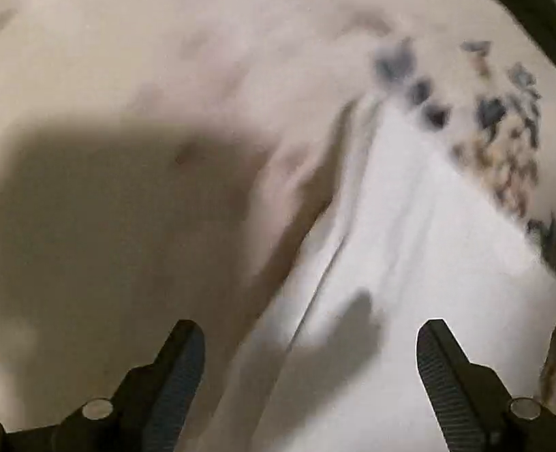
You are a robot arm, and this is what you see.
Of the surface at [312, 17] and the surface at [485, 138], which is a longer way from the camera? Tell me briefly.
The farther one is the surface at [485, 138].
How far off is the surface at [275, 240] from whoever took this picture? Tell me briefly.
Estimated at 7.6 in.
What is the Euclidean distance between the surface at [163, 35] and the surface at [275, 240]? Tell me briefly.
approx 4.3 in
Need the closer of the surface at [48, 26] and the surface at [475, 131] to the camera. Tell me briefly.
The closer one is the surface at [48, 26].
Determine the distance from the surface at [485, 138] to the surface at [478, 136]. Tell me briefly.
My estimate is 0.3 in.
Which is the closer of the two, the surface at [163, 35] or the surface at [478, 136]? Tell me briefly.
It's the surface at [163, 35].
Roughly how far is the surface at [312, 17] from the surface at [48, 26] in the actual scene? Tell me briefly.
approx 5.6 in
